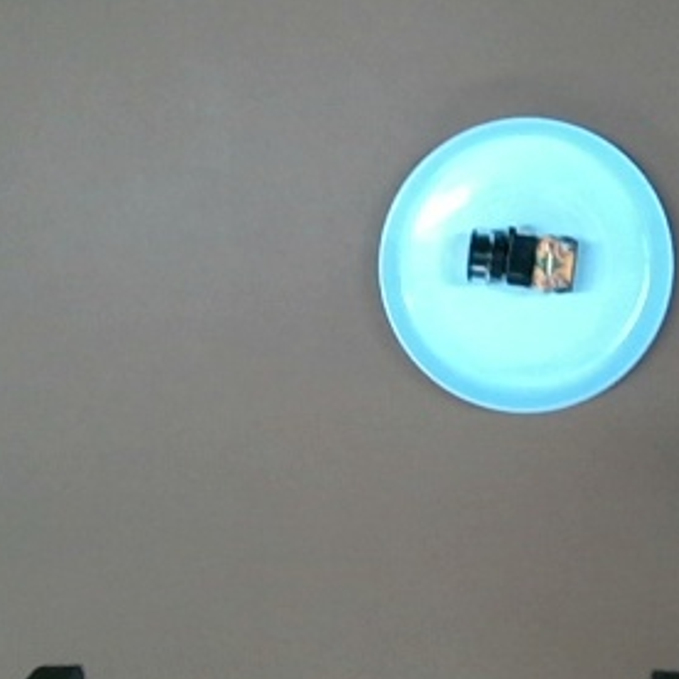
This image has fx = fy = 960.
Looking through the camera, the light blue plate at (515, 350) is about 61.9 cm away.
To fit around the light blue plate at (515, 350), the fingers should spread 18.4 cm.
